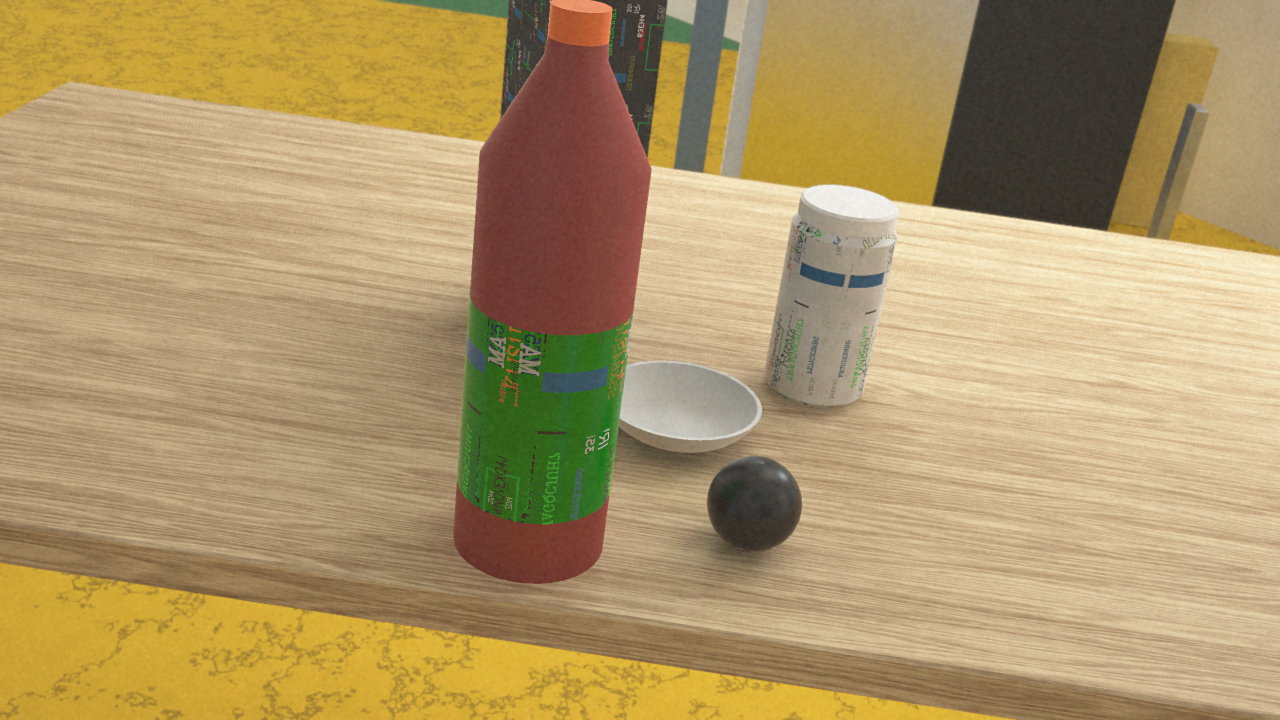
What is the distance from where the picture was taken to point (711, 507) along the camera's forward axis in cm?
77.8

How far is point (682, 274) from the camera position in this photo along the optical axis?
1165 mm

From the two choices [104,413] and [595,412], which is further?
[104,413]

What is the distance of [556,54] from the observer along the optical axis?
2.093ft

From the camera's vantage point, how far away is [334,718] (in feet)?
5.589

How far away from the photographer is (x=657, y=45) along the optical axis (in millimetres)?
830

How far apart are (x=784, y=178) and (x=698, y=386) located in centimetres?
247.8

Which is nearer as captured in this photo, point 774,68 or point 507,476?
point 507,476

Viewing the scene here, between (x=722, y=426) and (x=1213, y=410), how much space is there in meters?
0.417

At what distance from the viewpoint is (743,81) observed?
327.5 cm

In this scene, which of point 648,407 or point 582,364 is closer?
point 582,364

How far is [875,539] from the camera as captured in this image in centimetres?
82.2

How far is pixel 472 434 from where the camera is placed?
716mm

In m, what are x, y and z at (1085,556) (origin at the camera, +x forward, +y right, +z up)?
(0.834, 0.280, -0.124)

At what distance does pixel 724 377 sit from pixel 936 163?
251.0 cm

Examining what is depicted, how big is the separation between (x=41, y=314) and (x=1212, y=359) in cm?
94.2

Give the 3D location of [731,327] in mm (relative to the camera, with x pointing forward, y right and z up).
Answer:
(1078, 74, 26)
